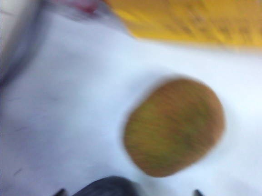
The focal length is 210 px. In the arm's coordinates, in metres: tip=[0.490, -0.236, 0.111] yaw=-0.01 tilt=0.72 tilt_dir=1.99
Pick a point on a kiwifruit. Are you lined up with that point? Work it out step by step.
Kiwifruit: pixel (175, 127)
Spot straight below the gripper: (152, 179)
Offset right in the image ≈ 0.015 m
Offset up in the image ≈ 0.031 m
Image right, in the arm's axes = (cos(yaw), sin(yaw)) = (cos(-0.01), sin(-0.01)) = (1.000, -0.010)
Image up, in the arm's axes = (-sin(yaw), cos(yaw)) = (0.010, 1.000)
Move = offset right * image right + offset up * image up = 0.015 * (1.000, -0.010) + 0.031 * (0.010, 1.000) = (0.015, 0.031) m
Goal = tip + move = (0.490, -0.236) + (0.015, 0.031) = (0.505, -0.205) m
Distance to move = sqrt(0.015^2 + 0.031^2) = 0.034 m
Lined up (within 0.02 m)? 0.034 >= 0.02, so no
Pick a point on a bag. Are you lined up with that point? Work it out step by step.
Bag: pixel (205, 23)
Spot straight below the gripper: (152, 179)
Offset right in the image ≈ 0.031 m
Offset up in the image ≈ 0.096 m
Image right, in the arm's axes = (cos(yaw), sin(yaw)) = (cos(-0.01), sin(-0.01)) = (1.000, -0.010)
Image up, in the arm's axes = (-sin(yaw), cos(yaw)) = (0.010, 1.000)
Move = offset right * image right + offset up * image up = 0.031 * (1.000, -0.010) + 0.096 * (0.010, 1.000) = (0.032, 0.096) m
Goal = tip + move = (0.490, -0.236) + (0.032, 0.096) = (0.522, -0.140) m
Distance to move = sqrt(0.032^2 + 0.096^2) = 0.101 m
Lined up (within 0.02 m)? 0.101 >= 0.02, so no
